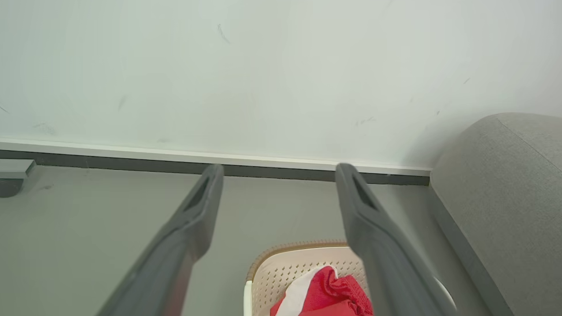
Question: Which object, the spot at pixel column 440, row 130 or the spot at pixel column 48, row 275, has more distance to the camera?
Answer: the spot at pixel column 440, row 130

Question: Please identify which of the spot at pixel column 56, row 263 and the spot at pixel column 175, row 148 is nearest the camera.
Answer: the spot at pixel column 56, row 263

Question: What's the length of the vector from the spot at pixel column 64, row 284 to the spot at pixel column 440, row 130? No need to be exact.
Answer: ~883 millimeters

